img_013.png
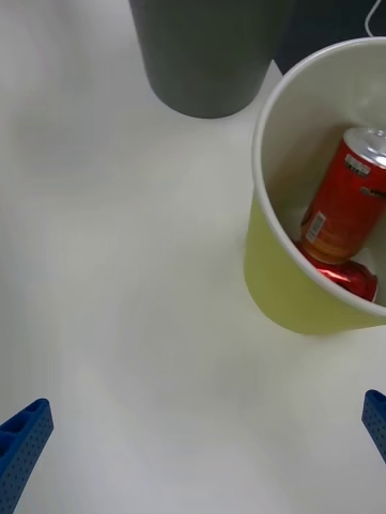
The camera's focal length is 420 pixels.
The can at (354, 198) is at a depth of 364 mm.
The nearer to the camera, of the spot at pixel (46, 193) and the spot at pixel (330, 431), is the spot at pixel (330, 431).
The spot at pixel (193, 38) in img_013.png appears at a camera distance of 428 mm.
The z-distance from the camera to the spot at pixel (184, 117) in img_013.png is 580 mm.
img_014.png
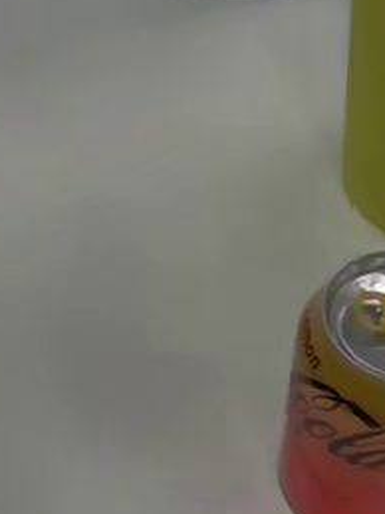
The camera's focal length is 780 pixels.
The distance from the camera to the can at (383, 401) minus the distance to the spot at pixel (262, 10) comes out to -374 mm.
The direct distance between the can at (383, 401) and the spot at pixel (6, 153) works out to 333 mm.
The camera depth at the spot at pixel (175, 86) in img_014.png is 552 mm.
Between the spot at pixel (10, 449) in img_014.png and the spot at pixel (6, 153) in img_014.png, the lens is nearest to the spot at pixel (10, 449) in img_014.png.
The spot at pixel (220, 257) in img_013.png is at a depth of 510 mm.
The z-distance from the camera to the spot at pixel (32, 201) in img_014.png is 471 mm.
